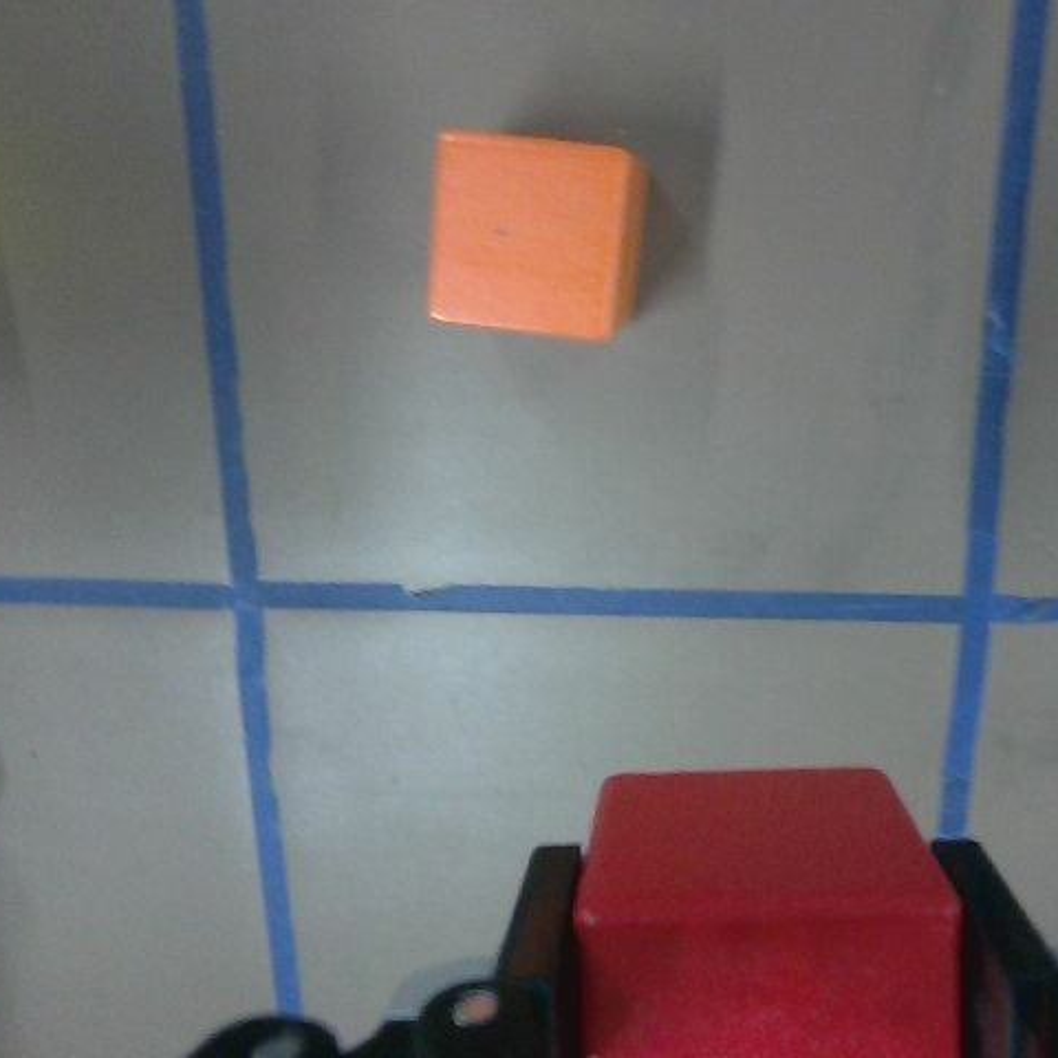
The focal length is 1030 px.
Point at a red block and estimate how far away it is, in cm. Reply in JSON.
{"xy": [770, 913], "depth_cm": 13.2}
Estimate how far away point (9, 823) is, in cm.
38.1
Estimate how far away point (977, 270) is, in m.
0.305
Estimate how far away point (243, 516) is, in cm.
34.2
